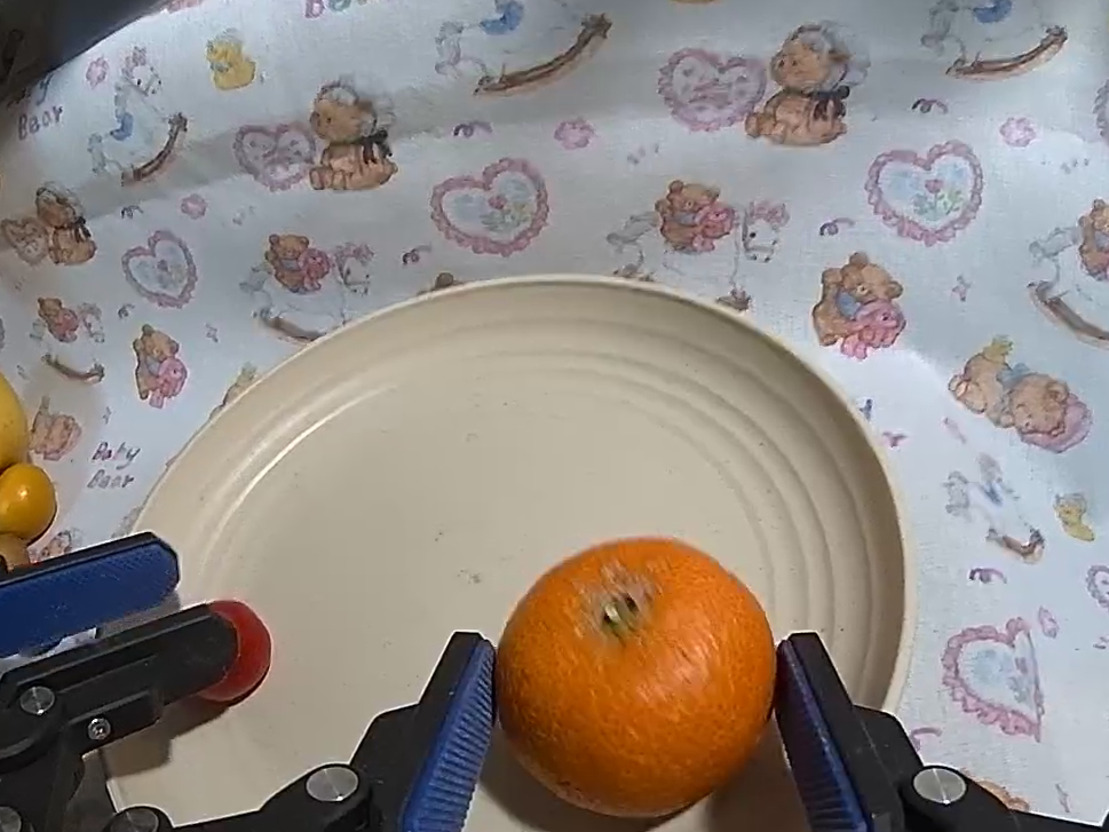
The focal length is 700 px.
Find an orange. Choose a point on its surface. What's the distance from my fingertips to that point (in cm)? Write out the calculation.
Where the fingertips would meet: pixel (641, 660), depth: about 12.9 cm
Orange: pixel (638, 681), depth: about 10.3 cm
Forward = object depth - fingertip depth = 10.3 - 12.9 = -2.6 cm
Right of the fingertips: about -0.1 cm
Down from the fingertips: about -0.4 cm
Distance = sqrt(forward^2 + right^2 + down^2) = sqrt((-2.6)^2 + (-0.1)^2 + (-0.4)^2) = 2.6 cm
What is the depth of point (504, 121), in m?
0.181
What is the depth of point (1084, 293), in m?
0.182
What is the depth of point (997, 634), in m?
0.145
